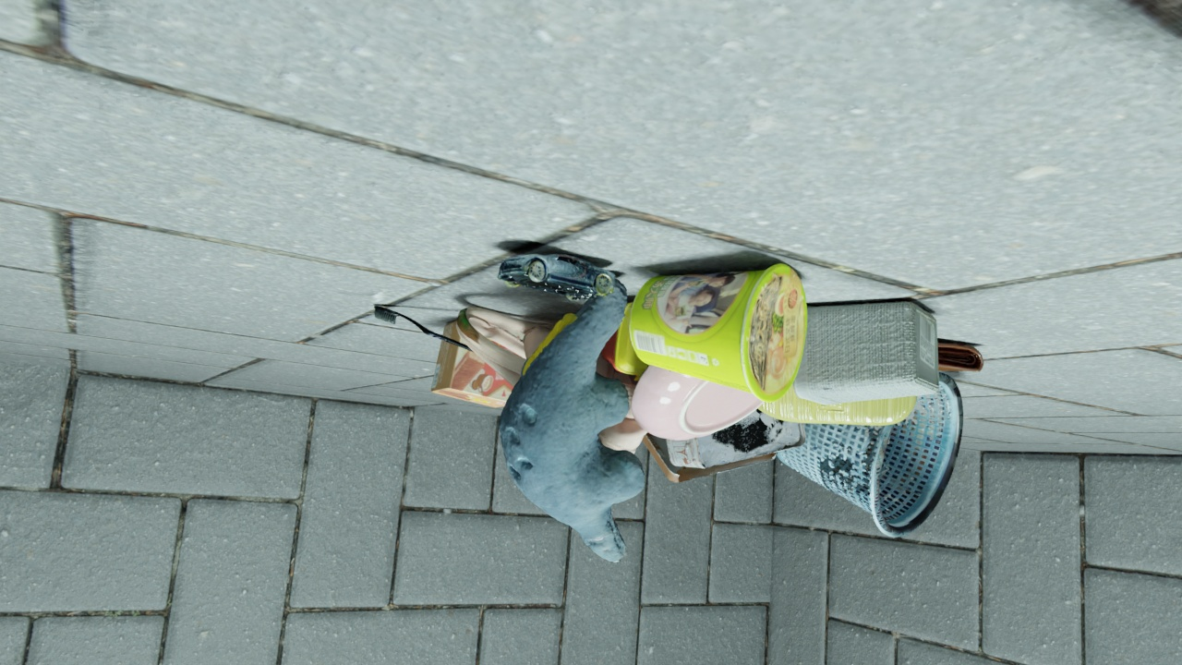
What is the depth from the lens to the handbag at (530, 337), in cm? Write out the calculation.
Edge pixels: (464, 311), (646, 433)
Physical size parallel to the image plane ≈ 24.6 cm
Size in pixels = √((646 − 464)² + (433 − 311)²) = 219 px
Focal length ≈ 850 px
Distance from the camera = focal length × physical size ÷ size in pixels = 850 × 24.6 ÷ 219 = 95.5 cm
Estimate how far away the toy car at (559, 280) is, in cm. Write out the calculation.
Edge pixels: (504, 260), (615, 289)
Physical size parallel to the image plane ≈ 9.6 cm
Size in pixels = √((615 − 504)² + (289 − 260)²) = 115 px
Distance from the camera = focal length × physical size ÷ size in pixels = 850 × 9.6 ÷ 115 = 71.0 cm
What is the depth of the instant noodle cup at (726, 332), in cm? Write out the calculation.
Edge pixels: (620, 332), (806, 332)
Physical size parallel to the image plane ≈ 15.7 cm
Size in pixels = 806 − 620 = 186 px
Distance from the camera = focal length × physical size ÷ size in pixels = 850 × 15.7 ÷ 186 = 71.7 cm
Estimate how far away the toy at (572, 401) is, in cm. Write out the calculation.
Edge pixels: (594, 284), (621, 558)
Physical size parallel to the image plane ≈ 27.3 cm
Size in pixels = √((621 − 594)² + (558 − 284)²) = 275 px
Distance from the camera = focal length × physical size ÷ size in pixels = 850 × 27.3 ÷ 275 = 84.4 cm
